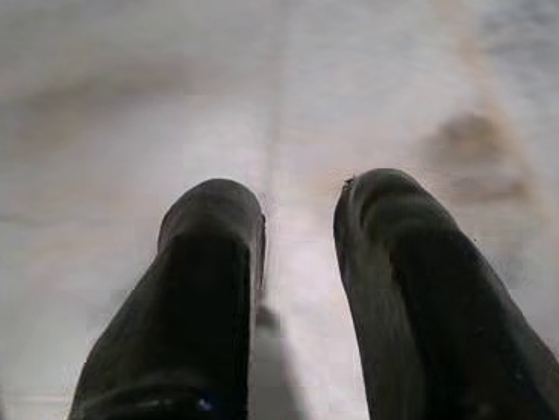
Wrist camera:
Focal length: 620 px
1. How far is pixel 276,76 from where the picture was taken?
66.9 centimeters.
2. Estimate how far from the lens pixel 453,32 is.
68.8 centimeters.
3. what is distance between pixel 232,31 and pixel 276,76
6.7 centimeters.
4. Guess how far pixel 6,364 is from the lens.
63.0 centimeters.
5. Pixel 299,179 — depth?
66.6 centimeters.
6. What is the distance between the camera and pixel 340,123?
67.3 centimeters.
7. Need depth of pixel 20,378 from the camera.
63.0 centimeters.
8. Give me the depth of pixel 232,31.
66.8 centimeters.
